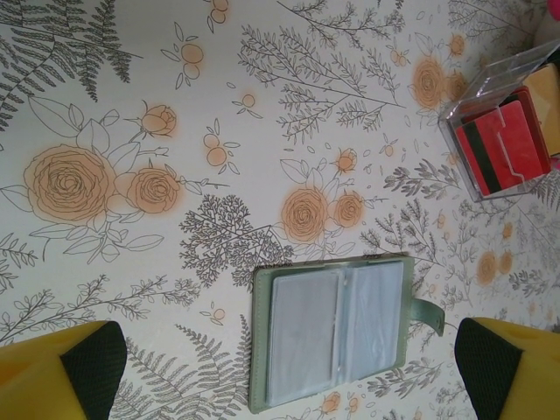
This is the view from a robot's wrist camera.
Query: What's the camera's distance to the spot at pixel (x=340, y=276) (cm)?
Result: Approximately 26.5 centimeters.
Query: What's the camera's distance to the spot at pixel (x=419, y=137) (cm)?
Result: Approximately 30.5 centimeters.
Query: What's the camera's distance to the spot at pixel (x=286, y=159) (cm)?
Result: Approximately 23.8 centimeters.
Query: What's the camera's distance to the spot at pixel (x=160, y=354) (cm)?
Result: Approximately 20.7 centimeters.
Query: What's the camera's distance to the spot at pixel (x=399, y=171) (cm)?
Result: Approximately 29.6 centimeters.
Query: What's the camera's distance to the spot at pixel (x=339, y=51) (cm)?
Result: Approximately 25.2 centimeters.
